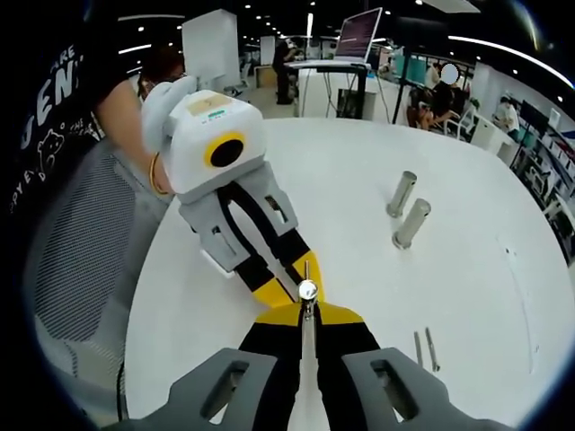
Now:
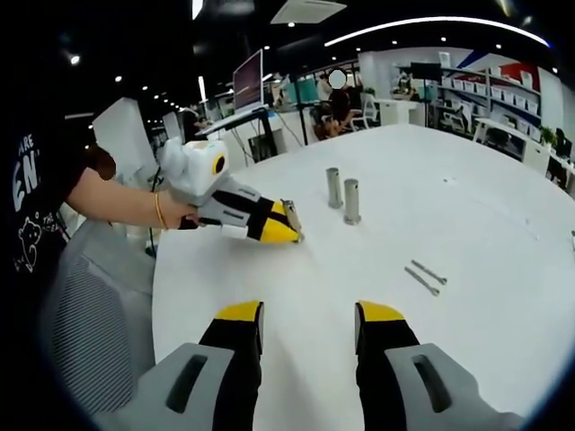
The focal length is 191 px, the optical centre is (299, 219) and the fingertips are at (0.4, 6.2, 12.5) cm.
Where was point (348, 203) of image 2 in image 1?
[408, 224]
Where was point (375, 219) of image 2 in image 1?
[423, 256]
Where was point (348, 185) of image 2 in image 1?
[418, 205]
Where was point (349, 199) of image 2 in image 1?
[410, 220]
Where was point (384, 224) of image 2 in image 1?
[429, 267]
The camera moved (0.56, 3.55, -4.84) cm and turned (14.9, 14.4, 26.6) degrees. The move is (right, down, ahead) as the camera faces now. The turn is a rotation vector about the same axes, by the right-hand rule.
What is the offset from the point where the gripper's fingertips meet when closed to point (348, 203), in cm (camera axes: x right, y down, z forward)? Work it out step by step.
In image 1: (408, 224)
Lens distortion: too large to triangulate
Depth: about 25.4 cm
Right of the camera: about 6.7 cm
Down from the camera: about -2.2 cm
From the fingertips = (right, down, depth) - fingertips = (6.7, -2.2, 25.4) - (0.4, 6.2, 12.5) = (6.3, -8.4, 12.9) cm
Would closing now pinch that exact spot? no
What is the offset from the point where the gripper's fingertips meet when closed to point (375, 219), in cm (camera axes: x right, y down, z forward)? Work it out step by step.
In image 1: (423, 256)
Lens distortion: too large to triangulate
Depth: about 26.8 cm
Right of the camera: about 11.3 cm
Down from the camera: about 0.0 cm
From the fingertips = (right, down, depth) - fingertips = (11.3, 0.0, 26.8) - (0.4, 6.2, 12.5) = (10.9, -6.2, 14.3) cm
Would closing now pinch that exact spot? no
